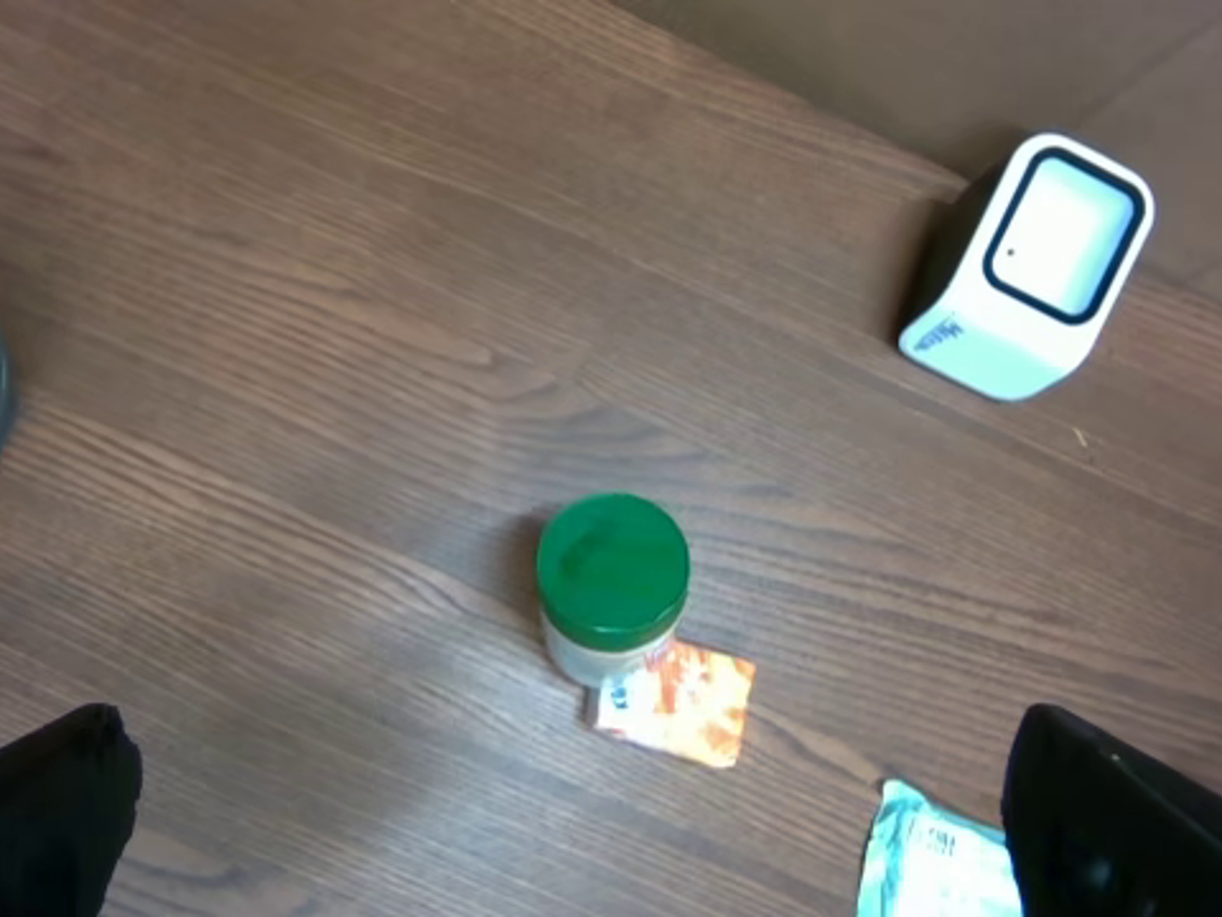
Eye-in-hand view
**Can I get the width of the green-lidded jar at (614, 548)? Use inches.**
Looks like 2.4 inches.

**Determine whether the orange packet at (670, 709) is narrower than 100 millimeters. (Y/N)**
Y

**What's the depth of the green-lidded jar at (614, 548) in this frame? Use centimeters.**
Roughly 35.5 centimeters from the viewpoint.

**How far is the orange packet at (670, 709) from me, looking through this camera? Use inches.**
15.9 inches or so.

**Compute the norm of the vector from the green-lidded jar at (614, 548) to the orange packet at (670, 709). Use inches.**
Best guess: 4.0 inches.

